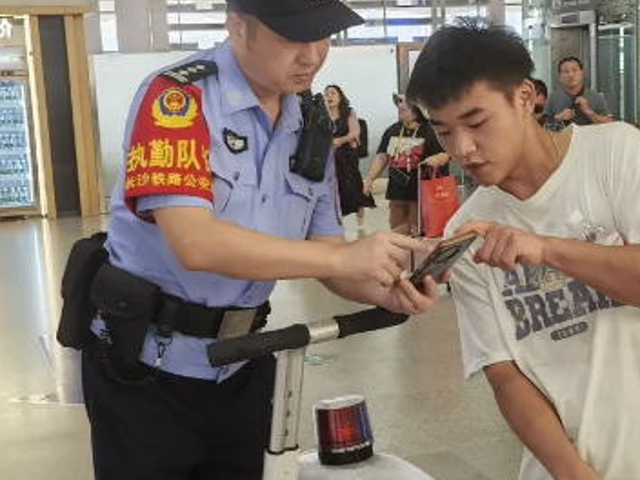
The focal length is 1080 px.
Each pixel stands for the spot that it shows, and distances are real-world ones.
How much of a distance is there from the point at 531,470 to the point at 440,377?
3.87 meters

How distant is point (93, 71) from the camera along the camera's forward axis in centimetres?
1505

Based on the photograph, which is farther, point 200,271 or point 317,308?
point 317,308

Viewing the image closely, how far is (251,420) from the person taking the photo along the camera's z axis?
2.00m

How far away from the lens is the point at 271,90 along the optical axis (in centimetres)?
191

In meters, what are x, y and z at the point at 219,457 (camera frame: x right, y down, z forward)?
(-0.19, 0.40, 2.00)

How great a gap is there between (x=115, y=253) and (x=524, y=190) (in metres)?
0.78

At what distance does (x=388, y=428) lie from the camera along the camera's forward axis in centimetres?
483

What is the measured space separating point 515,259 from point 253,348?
1.27 ft

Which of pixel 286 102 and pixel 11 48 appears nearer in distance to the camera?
pixel 286 102

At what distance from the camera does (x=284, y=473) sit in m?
1.64

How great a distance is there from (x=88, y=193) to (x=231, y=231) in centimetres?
1337

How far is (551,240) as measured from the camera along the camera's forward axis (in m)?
1.52

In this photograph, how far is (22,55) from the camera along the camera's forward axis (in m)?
14.8

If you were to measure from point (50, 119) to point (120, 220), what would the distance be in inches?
516

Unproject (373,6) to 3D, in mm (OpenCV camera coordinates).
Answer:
(953, -4131, 19104)

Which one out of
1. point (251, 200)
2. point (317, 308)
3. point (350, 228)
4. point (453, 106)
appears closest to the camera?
point (453, 106)

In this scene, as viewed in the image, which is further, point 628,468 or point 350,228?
point 350,228

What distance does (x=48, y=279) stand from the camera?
950 centimetres

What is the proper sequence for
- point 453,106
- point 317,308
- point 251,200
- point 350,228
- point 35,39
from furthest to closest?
point 35,39 → point 350,228 → point 317,308 → point 251,200 → point 453,106

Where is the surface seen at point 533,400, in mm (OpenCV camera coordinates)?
(341, 257, 1701)

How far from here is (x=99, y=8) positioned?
1857 cm

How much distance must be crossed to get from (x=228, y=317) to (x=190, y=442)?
9.4 inches
